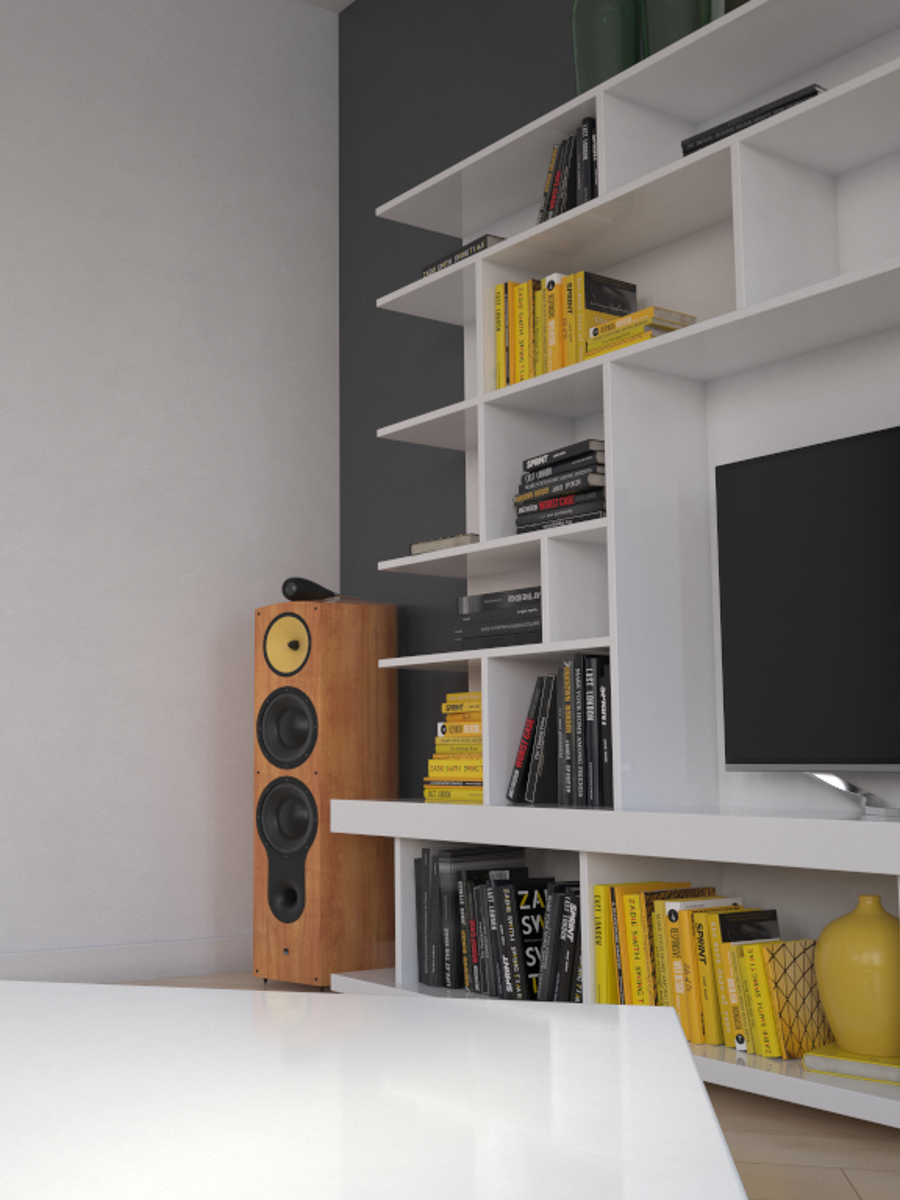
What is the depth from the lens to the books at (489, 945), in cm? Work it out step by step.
Edges: (486, 884), (493, 996)
Physical size across the line of sight ≈ 25.3 cm
Size in the image = √((493 − 486)² + (996 − 884)²) = 112 px
Focal length ≈ 1390 px
Distance from the camera = focal length × physical size ÷ size in the image = 1390 × 25.3 ÷ 112 = 314.0 cm
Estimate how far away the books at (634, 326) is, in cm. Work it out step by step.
Edges: (589, 330), (693, 318)
Physical size across the line of sight ≈ 23.0 cm
Size in the image = √((693 − 589)² + (330 − 318)²) = 105 px
Distance from the camera = focal length × physical size ÷ size in the image = 1390 × 23.0 ÷ 105 = 304.5 cm
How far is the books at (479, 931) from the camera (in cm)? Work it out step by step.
Edges: (493, 869), (479, 995)
Physical size across the line of sight ≈ 29.1 cm
Size in the image = √((493 − 479)² + (995 − 869)²) = 127 px
Distance from the camera = focal length × physical size ÷ size in the image = 1390 × 29.1 ÷ 127 = 318.5 cm
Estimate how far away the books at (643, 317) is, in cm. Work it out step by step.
Edges: (591, 327), (695, 316)
Physical size across the line of sight ≈ 23.0 cm
Size in the image = √((695 − 591)² + (327 − 316)²) = 105 px
Distance from the camera = focal length × physical size ÷ size in the image = 1390 × 23.0 ÷ 105 = 304.5 cm
